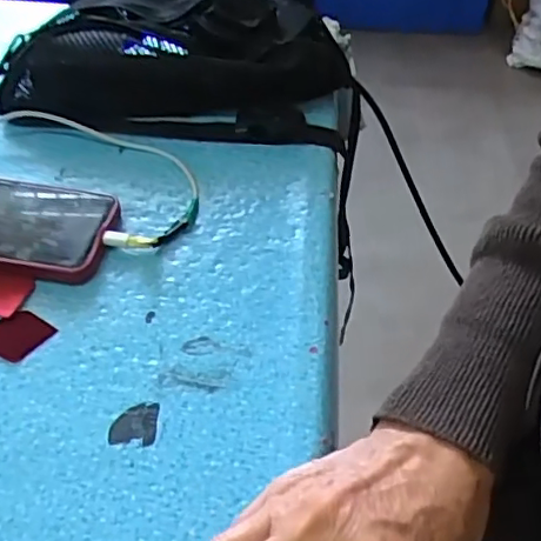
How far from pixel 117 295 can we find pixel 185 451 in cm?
11.8

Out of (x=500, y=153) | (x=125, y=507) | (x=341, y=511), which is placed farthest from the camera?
(x=500, y=153)

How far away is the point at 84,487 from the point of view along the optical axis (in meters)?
0.35

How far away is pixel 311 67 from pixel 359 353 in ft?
2.65

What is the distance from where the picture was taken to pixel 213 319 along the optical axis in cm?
42.3

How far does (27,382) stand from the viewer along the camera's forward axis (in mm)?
390

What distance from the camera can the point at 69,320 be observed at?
16.55 inches

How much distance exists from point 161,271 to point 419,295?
919 millimetres

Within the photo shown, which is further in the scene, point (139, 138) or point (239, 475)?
point (139, 138)

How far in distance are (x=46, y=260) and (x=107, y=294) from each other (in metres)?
0.04

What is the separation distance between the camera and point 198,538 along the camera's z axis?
33.3 centimetres

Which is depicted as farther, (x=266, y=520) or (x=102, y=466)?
(x=102, y=466)

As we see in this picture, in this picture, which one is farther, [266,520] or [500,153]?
[500,153]

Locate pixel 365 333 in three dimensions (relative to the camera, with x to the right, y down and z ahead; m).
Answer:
(0.179, 0.119, 1.278)

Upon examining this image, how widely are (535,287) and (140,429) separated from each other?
22.1 cm

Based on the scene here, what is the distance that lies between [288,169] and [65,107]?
184mm

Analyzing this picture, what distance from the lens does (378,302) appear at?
1.29 metres

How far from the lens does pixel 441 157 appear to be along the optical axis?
1.75 meters

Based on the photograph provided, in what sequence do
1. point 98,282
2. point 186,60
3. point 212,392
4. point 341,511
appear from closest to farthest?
point 341,511
point 212,392
point 98,282
point 186,60

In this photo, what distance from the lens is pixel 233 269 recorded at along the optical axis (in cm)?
45.0

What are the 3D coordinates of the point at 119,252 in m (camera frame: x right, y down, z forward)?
(-0.101, -0.012, 0.456)

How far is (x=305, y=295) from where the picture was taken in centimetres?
43.4

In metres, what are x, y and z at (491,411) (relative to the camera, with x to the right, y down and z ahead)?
(0.100, 0.064, 0.304)
